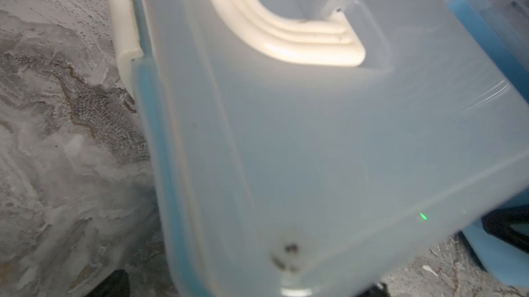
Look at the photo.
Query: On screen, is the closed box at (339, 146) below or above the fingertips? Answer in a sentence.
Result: The closed box at (339, 146) appears above the fingertips in the shot.
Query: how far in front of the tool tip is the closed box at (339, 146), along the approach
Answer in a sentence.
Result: Along the tool axis, the closed box at (339, 146) sits beyond the tool tip by 0.5 inches.
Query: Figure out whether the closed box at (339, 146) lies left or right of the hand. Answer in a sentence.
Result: Relative to the end effector, the closed box at (339, 146) falls on the right.
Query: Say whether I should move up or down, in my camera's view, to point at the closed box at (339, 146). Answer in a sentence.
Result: In the gripper's camera frame, the direction toward the closed box at (339, 146) is up.
